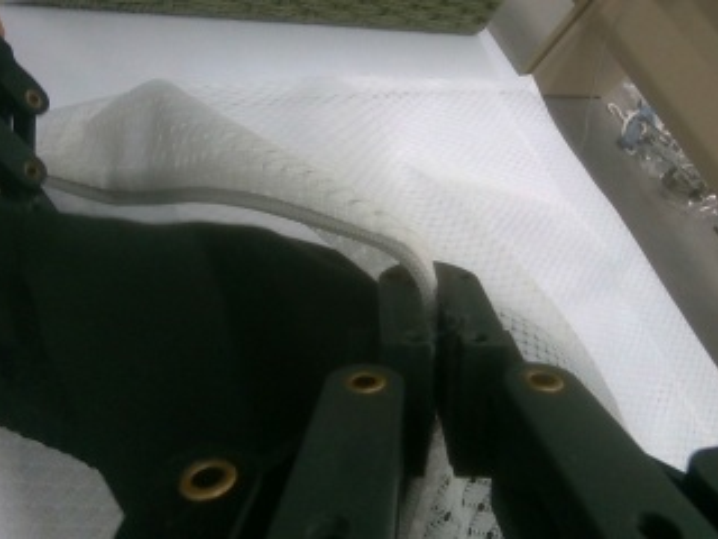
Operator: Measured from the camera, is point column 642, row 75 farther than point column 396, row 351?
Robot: yes
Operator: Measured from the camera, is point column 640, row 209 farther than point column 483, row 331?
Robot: yes
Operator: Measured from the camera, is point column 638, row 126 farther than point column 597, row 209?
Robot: yes
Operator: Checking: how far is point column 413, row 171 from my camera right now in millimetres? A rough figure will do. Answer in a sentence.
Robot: I'd say 321 mm.
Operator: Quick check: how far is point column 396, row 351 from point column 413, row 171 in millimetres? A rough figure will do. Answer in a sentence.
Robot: I'd say 258 mm.
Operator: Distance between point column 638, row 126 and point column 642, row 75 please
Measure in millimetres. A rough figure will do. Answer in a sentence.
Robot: The distance is about 530 mm.
